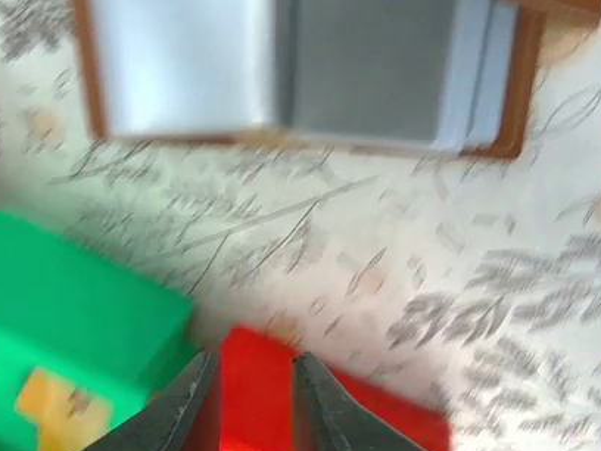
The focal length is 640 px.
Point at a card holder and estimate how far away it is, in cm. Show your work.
Pixel: (341, 37)
Endpoints: (78, 42), (539, 42)
Span in pixels = 539 − 78 = 461 px
Real span ≈ 15.0 cm
Depth = focal length × real span / span in pixels = 640 × 15.0 / 461 = 20.8 cm
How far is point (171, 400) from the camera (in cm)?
11.0
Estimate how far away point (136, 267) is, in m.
0.283
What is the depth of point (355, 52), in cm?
20.5
